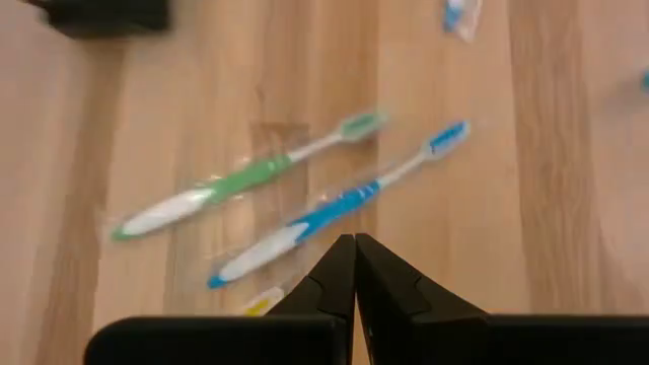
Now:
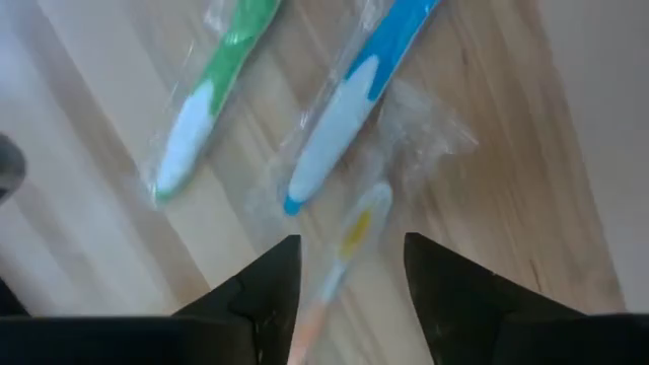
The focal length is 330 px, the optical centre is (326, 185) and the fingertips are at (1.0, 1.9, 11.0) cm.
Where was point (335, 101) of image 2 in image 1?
[273, 236]
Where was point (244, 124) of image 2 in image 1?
[211, 222]
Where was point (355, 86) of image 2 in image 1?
[290, 232]
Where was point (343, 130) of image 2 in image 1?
[271, 252]
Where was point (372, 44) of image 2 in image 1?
[309, 218]
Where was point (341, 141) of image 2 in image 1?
[266, 258]
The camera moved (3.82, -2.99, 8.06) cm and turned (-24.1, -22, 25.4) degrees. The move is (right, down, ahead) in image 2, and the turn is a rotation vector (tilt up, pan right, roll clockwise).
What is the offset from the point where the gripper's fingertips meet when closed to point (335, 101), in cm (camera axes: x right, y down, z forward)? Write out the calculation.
Match in image 1: (273, 236)
Lens distortion: small
Without the rotation = (273, 236) rotated by (24.1, 22, -25.4) degrees = (396, 87)
Parallax in x = 396 - 335 = 61 px
Pixels from centre = 396 - 326 = 70 px
Depth = (focal length × move right - pixels from centre × move ahead) / parallax = (330 × 3.82 - 70 × 8.06) / 61 = (1260.6 - 564.2) / 61 = 696.4 / 61 = 11.4 cm
Right of the camera = (x - centre x) × depth / focal length = (335 - 326) × 11.4 / 330 = 0.3 cm
Down from the camera = (y - centre y) × depth / focal length = (101 - 185) × 11.4 / 330 = -2.9 cm
From the fingertips = (right, down, depth) - fingertips = (0.3, -2.9, 11.4) - (1.0, 1.9, 11.0) = (-0.7, -4.8, 0.4) cm
Between the fingers? no
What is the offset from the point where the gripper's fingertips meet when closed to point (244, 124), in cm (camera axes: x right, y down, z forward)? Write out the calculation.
Match in image 1: (211, 222)
Lens distortion: small
Without the rotation = (211, 222) rotated by (24.1, 22, -25.4) degrees = (334, 102)
Parallax in x = 334 - 244 = 90 px
Pixels from centre = 334 - 326 = 8 px
Depth = (focal length × move right - pixels from centre × move ahead) / parallax = (330 × 3.82 - 8 × 8.06) / 90 = (1260.6 - 64.48) / 90 = 1196.12 / 90 = 13.3 cm
Right of the camera = (x - centre x) × depth / focal length = (244 - 326) × 13.3 / 330 = -3.3 cm
Down from the camera = (y - centre y) × depth / focal length = (124 - 185) × 13.3 / 330 = -2.5 cm
From the fingertips = (right, down, depth) - fingertips = (-3.3, -2.5, 13.3) - (1.0, 1.9, 11.0) = (-4.3, -4.4, 2.3) cm
Between the fingers? no
